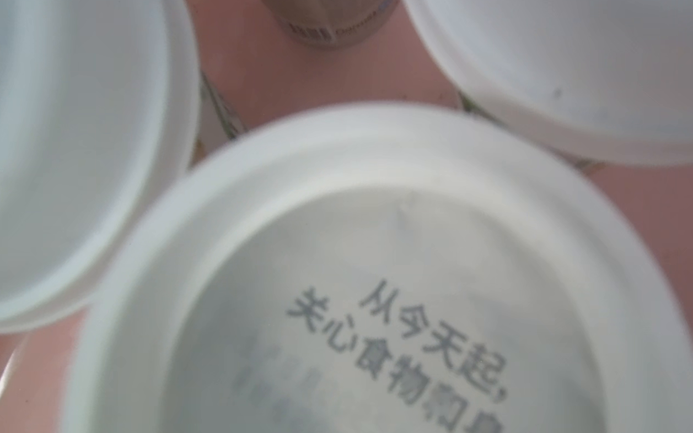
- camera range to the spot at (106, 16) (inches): 2.4
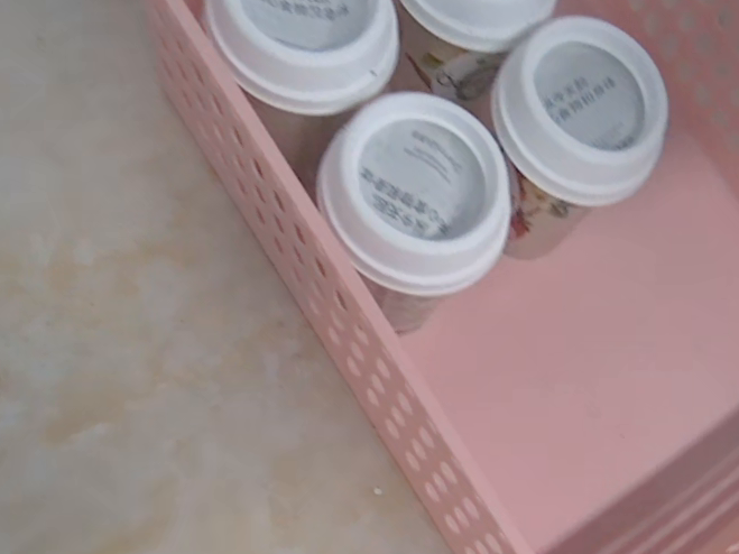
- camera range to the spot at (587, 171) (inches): 11.8
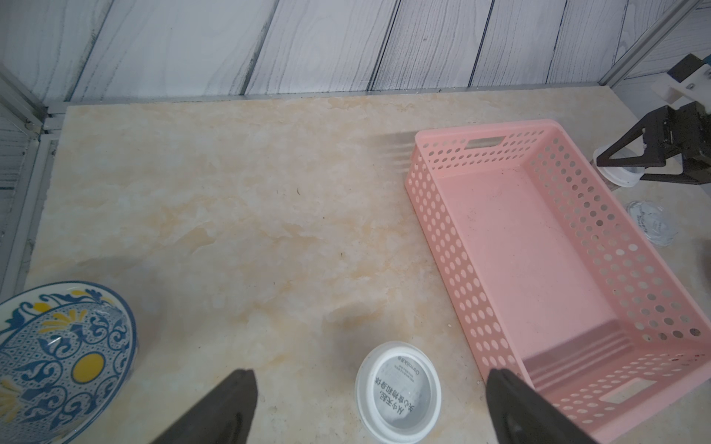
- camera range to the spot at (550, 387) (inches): 11.3
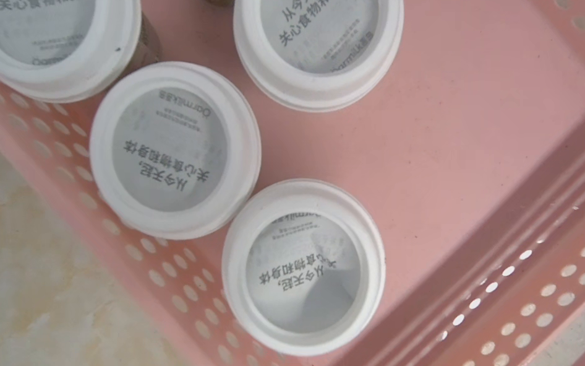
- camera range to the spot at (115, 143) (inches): 6.7
